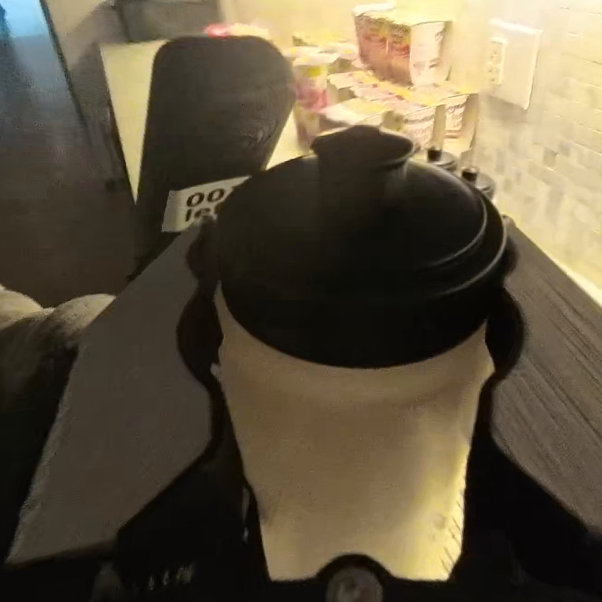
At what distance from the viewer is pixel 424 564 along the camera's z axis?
0.146 meters

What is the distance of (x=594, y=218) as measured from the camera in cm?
69.7

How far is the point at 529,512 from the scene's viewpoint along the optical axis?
0.216 feet

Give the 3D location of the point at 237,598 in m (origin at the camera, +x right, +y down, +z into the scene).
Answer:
(-0.006, 0.030, 0.055)

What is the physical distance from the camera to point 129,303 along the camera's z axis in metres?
0.104

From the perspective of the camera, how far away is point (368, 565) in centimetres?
6.0

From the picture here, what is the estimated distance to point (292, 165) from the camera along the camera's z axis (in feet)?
0.419

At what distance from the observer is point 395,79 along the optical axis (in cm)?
95.6

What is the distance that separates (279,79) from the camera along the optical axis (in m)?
0.164

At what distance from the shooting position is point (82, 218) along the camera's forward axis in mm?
2974

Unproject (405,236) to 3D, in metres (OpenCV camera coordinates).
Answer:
(0.023, -0.014, 0.102)
